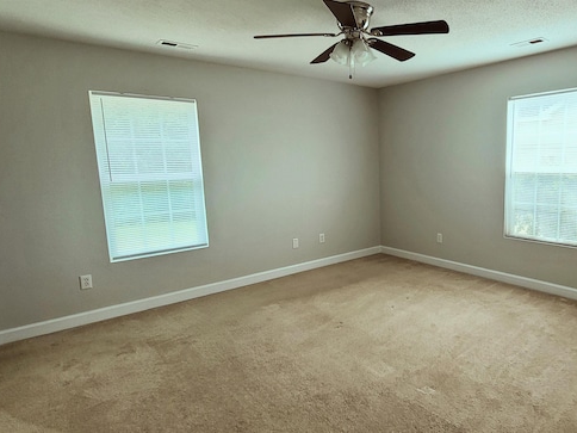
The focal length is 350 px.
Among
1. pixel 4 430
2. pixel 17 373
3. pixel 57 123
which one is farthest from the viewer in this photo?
pixel 57 123

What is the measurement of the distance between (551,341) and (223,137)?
11.5 feet

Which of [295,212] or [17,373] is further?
[295,212]

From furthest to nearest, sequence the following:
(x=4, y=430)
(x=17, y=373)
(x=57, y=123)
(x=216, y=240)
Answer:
(x=216, y=240)
(x=57, y=123)
(x=17, y=373)
(x=4, y=430)

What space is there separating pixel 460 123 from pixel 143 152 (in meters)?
3.58

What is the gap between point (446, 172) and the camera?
441 cm

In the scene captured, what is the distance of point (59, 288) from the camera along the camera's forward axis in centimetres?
317

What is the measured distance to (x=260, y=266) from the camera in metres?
4.31

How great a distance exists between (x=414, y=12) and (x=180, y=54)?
2142 millimetres

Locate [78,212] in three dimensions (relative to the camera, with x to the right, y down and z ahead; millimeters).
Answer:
(-1859, -32, 3197)

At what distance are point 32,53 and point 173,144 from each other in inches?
50.2

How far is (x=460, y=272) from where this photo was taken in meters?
4.33

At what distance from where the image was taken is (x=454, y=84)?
4183 millimetres

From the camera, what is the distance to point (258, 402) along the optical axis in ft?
6.92

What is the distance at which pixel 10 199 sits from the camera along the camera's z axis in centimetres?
293

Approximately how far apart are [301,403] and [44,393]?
1649 mm

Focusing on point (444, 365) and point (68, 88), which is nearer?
point (444, 365)

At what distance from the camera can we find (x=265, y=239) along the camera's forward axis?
430 cm

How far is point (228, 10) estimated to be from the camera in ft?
7.82

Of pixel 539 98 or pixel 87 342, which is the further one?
pixel 539 98

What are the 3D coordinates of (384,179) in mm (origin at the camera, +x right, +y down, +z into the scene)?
(1450, -557, 5249)

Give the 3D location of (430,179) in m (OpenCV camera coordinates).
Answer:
(1.90, -0.49, 4.61)

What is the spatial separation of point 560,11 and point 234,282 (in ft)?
12.3
